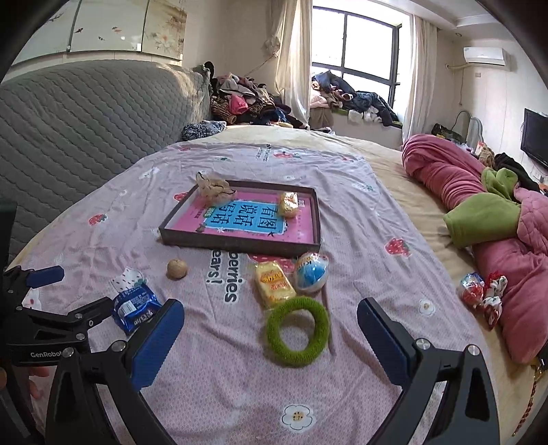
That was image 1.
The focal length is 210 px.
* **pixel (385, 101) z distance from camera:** 2.27 m
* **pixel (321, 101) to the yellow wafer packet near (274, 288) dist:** 2.72 m
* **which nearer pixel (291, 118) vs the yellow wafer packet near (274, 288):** the yellow wafer packet near (274, 288)
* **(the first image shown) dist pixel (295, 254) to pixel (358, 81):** 3.53 m
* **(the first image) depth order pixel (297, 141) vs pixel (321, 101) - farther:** pixel (321, 101)
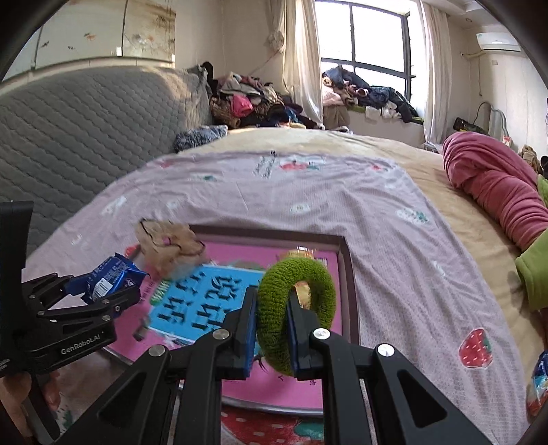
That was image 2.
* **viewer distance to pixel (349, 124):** 2.13 m
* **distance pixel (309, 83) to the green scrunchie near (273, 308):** 2.45 m
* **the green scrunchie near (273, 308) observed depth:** 0.10 m
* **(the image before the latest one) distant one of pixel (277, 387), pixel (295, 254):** pixel (295, 254)
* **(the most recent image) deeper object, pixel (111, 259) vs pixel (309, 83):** pixel (309, 83)
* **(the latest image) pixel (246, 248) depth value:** 0.31 m
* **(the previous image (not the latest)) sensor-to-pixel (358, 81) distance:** 2.43 m
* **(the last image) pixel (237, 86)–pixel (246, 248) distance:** 1.77 m
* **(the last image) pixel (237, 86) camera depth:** 1.44 m
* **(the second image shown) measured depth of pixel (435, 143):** 1.83 m
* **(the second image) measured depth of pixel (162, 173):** 0.59 m
